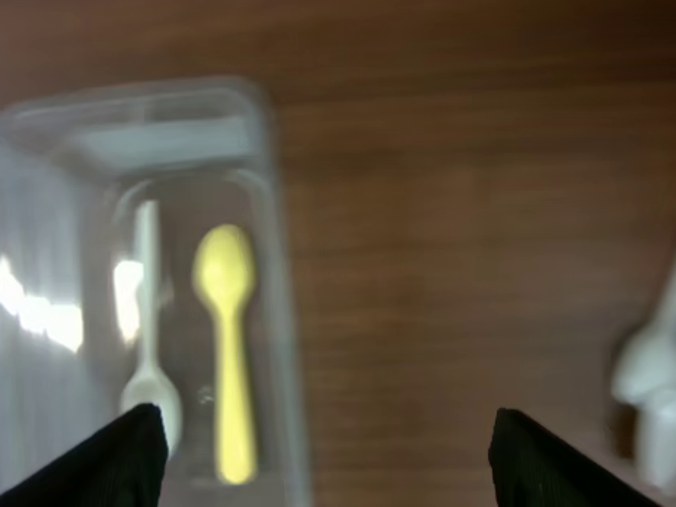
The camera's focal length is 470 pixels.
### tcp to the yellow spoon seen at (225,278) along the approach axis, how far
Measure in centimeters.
Roughly 19 cm.

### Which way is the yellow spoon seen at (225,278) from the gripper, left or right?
Left.

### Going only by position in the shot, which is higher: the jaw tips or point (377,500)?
The jaw tips.

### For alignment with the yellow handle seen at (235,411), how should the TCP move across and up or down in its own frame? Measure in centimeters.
Left by 6 cm / down by 14 cm.

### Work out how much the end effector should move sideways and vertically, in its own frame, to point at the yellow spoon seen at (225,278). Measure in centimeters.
Left by 6 cm / down by 6 cm.

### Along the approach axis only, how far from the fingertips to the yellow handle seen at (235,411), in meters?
Roughly 0.15 m.

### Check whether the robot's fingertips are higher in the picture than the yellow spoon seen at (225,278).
No.

